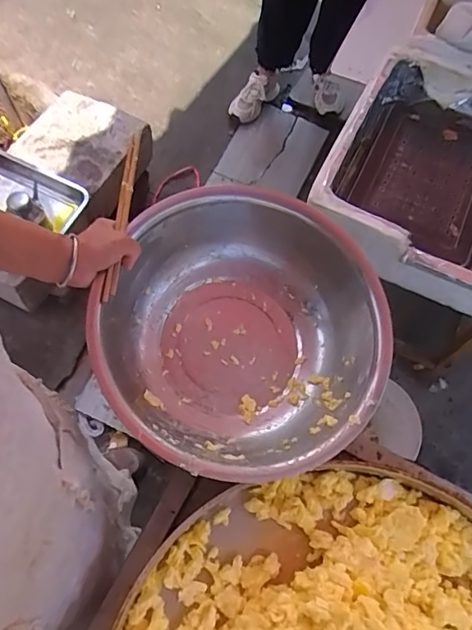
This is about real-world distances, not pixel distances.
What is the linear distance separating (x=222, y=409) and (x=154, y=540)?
0.637 feet

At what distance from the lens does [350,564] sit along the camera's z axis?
581mm

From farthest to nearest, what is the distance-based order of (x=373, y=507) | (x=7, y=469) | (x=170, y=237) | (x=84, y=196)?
(x=84, y=196) > (x=170, y=237) > (x=373, y=507) > (x=7, y=469)

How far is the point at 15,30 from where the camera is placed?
5.396 feet

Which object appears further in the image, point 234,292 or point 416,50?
point 416,50

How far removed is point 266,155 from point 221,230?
116.4cm

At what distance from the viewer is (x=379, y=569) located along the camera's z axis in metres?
0.582

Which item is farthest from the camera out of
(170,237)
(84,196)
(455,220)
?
(84,196)

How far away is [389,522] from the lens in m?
0.602

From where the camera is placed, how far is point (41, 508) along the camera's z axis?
0.450 metres

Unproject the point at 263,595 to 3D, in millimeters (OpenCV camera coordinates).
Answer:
(32, 330, 578)

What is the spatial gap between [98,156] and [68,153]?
0.275 ft

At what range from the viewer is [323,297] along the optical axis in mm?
739

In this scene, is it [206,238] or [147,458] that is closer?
[206,238]

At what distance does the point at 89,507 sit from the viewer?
0.563 metres

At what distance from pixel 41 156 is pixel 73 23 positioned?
25.11 inches

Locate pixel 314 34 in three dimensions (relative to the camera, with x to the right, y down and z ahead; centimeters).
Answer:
(27.6, -98.1, 174.1)

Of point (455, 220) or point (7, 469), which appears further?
point (455, 220)

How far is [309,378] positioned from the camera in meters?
0.735

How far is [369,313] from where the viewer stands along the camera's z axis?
670mm

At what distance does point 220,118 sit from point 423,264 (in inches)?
49.44

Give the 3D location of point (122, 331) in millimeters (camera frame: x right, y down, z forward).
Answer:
(-160, 23, 691)

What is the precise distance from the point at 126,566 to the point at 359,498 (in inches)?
12.33
